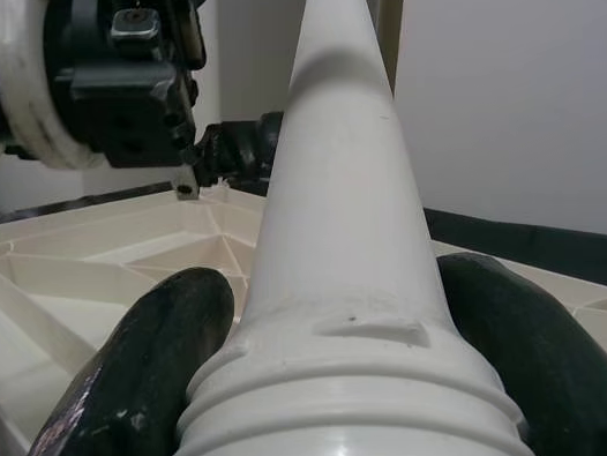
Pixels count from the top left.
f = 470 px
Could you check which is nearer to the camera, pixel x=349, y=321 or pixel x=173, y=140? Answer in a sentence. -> I'd say pixel x=349, y=321.
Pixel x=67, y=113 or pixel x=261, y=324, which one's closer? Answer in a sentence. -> Pixel x=261, y=324 is closer to the camera.
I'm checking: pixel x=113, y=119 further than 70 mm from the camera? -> Yep
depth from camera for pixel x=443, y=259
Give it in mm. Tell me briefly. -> About 89 mm.
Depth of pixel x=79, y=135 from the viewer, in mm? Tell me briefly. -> About 128 mm from the camera.
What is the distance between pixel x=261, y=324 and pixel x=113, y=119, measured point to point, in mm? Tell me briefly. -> roughly 85 mm
